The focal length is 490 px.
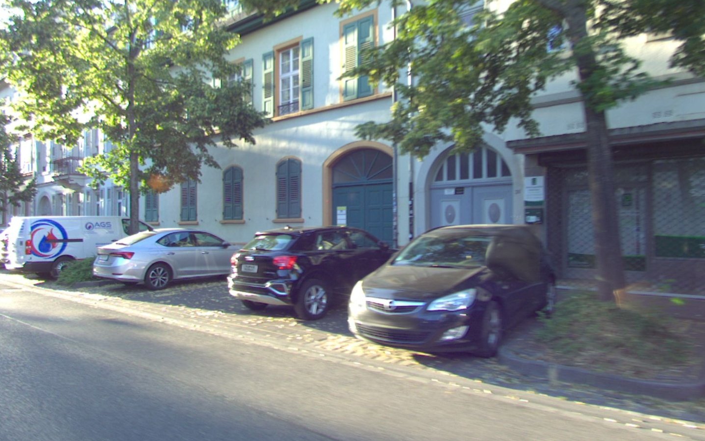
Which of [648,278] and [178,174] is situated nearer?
[648,278]

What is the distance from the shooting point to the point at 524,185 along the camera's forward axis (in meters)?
11.9

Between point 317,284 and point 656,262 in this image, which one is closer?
point 317,284

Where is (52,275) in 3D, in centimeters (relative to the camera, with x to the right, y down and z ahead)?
(-877, 156, 1398)

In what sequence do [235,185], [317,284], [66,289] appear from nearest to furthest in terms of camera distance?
[317,284] < [66,289] < [235,185]

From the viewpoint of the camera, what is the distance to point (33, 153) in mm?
33340

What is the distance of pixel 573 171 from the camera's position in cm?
1184

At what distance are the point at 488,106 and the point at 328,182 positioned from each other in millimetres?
7406

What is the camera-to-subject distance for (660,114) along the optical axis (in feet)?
33.0

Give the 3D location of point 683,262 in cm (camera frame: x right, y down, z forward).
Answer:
(639, 79, 982)

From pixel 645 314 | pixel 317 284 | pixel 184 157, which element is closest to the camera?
pixel 645 314

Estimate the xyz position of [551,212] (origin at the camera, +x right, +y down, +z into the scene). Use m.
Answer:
(4.54, -0.18, 11.45)

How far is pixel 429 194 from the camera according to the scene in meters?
13.7

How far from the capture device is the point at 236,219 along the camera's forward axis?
18833 mm

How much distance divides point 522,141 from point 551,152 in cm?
146

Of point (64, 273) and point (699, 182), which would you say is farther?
point (64, 273)

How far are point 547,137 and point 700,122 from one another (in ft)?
10.8

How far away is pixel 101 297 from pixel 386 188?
8174 mm

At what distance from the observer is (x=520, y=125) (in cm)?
1193

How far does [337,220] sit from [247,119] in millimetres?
4325

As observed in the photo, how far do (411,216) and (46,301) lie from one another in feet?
30.1

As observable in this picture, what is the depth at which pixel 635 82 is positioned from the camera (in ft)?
20.7

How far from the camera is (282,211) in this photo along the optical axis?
17.2m
